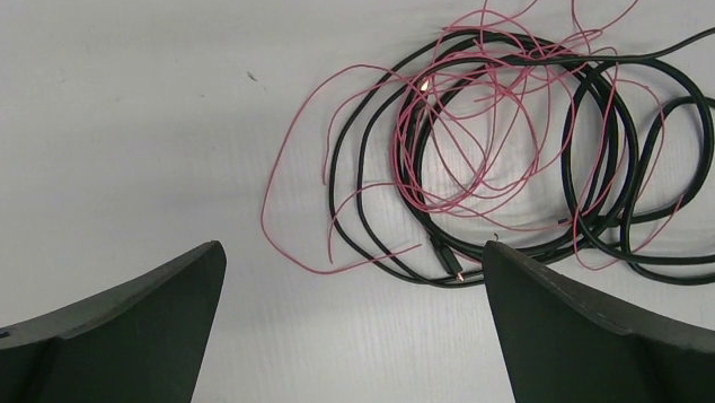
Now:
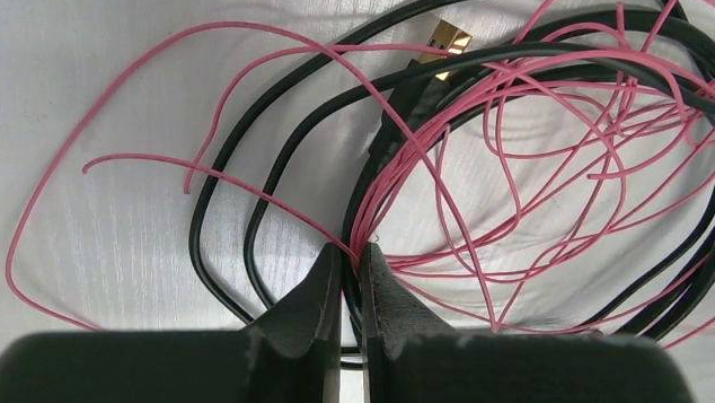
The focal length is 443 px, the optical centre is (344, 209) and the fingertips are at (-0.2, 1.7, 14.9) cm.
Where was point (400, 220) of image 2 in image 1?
[429, 172]
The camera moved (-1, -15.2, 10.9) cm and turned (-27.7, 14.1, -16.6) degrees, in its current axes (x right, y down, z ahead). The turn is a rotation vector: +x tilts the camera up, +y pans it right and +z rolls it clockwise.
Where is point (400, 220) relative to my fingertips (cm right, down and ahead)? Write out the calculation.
Same point in image 1: (429, 172)
Lens distortion: small
With the camera's turn undone = (429, 172) rotated by (27.7, -14.1, 16.6) degrees = (366, -52)
Parallax in y = -52 − 220 = -272 px
Pixels from centre = -52 − 209 = -261 px
Depth = (focal length × move down − pixels from centre × move ahead) / parallax = (443 × (-15.2) − (-261) × 10.9) / (-272) = (-6733.6 − (-2844.9)) / (-272) = -3888.7 / (-272) = 14.3 cm
Right of the camera = (x − centre x) × depth / focal length = (400 − 344) × 14.3 / 443 = 1.8 cm
Down from the camera = (y − centre y) × depth / focal length = (220 − 209) × 14.3 / 443 = 0.4 cm
Offset = (right, down, depth) − fingertips = (1.8, 0.4, 14.3) − (-0.2, 1.7, 14.9) = (2.0, -1.3, -0.6) cm
Is that point where the fingertips would close? maybe
